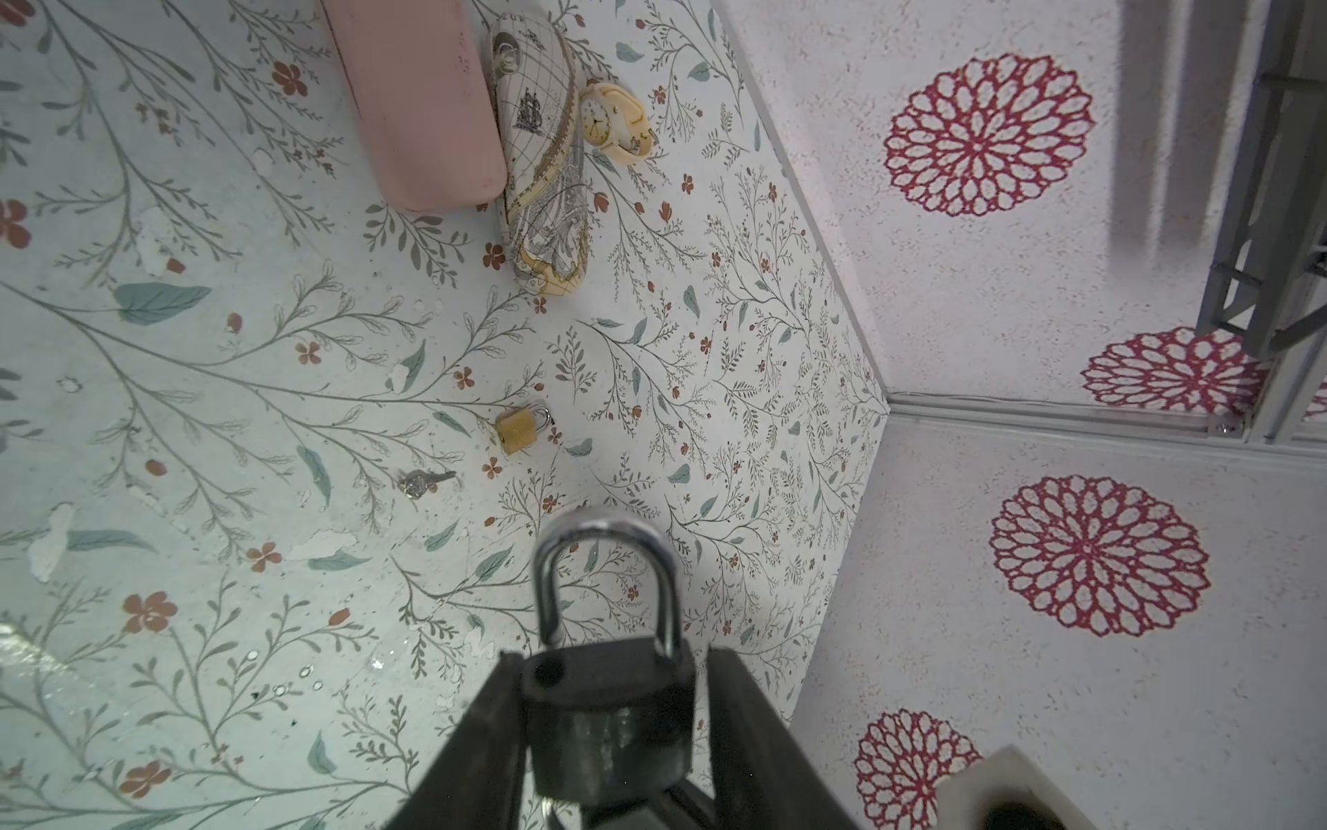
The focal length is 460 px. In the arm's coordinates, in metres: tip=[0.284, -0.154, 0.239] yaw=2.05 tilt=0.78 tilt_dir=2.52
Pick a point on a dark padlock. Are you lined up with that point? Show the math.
Dark padlock: pixel (610, 696)
Spot straight below the gripper: (620, 679)
Gap right in the picture ≈ -0.007 m
Gap up in the picture ≈ 0.002 m
Picture right, in the arm's axes = (cos(yaw), sin(yaw)) = (cos(2.05), sin(2.05)) = (-0.461, 0.887)
Picture up, in the arm's axes = (-sin(yaw), cos(yaw)) = (-0.887, -0.461)
Move = gap right × picture right + gap up × picture up = -0.007 × (-0.461, 0.887) + 0.002 × (-0.887, -0.461) = (0.001, -0.007) m
Goal = tip + move = (0.284, -0.154) + (0.001, -0.007) = (0.285, -0.161) m
Length of the move = √(0.001² + (-0.007)²) = 0.007 m
Lined up (within 0.02 m)? 0.007 < 0.02, so yes
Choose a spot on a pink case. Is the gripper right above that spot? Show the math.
Pink case: pixel (403, 44)
Spot straight below the gripper: (620, 679)
Gap right in the picture ≈ 0.034 m, ignoring height (the point only appears left of the landing spot because of the viewpoint)
Gap up in the picture ≈ 0.207 m
Picture right, in the arm's axes = (cos(yaw), sin(yaw)) = (cos(2.05), sin(2.05)) = (-0.461, 0.887)
Picture up, in the arm's axes = (-sin(yaw), cos(yaw)) = (-0.887, -0.461)
Move = gap right × picture right + gap up × picture up = 0.034 × (-0.461, 0.887) + 0.207 × (-0.887, -0.461) = (-0.199, -0.065) m
Goal = tip + move = (0.284, -0.154) + (-0.199, -0.065) = (0.085, -0.219) m
Length of the move = √((-0.199)² + (-0.065)²) = 0.209 m
Lined up (within 0.02 m)? 0.209 ≥ 0.02, so no
